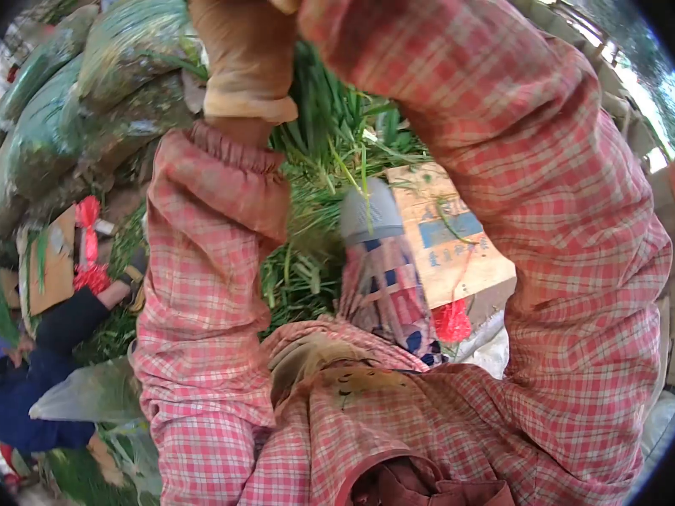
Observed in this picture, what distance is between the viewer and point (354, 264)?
16.95 inches

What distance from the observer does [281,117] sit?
0.113 meters

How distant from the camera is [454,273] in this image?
20.92 inches

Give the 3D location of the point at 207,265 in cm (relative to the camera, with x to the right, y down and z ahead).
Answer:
(-7.6, 0.7, 13.8)

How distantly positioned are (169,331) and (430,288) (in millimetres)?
488

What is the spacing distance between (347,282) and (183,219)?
1.180ft

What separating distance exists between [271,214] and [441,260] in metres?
0.478

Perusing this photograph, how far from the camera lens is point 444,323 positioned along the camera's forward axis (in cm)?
59.1

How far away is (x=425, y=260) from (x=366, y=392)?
369mm

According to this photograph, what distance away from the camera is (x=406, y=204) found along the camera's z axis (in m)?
0.550

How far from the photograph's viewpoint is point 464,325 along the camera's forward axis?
58.7 centimetres

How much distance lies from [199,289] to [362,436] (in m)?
0.145

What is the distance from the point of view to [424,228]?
1.799 ft

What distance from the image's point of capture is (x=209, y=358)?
142 mm

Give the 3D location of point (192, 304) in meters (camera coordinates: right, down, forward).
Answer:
(-0.089, 0.032, 0.139)

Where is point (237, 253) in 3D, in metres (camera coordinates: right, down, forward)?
(-0.057, 0.000, 0.140)

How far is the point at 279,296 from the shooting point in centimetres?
57.2
